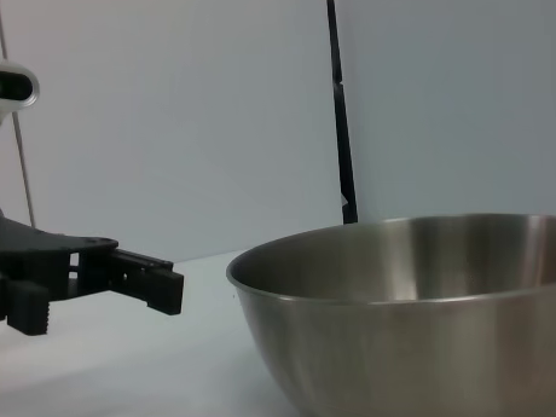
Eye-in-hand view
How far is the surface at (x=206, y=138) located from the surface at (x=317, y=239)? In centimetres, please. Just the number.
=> 44.5
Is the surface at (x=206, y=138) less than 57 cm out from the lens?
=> No
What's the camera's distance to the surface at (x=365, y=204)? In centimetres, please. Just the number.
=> 102.2
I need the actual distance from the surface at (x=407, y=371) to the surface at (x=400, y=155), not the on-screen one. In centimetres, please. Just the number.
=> 62.7
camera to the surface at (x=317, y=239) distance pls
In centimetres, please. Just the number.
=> 49.5
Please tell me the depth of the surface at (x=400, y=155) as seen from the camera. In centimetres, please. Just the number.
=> 92.5
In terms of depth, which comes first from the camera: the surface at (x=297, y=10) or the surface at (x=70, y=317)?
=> surface at (x=70, y=317)
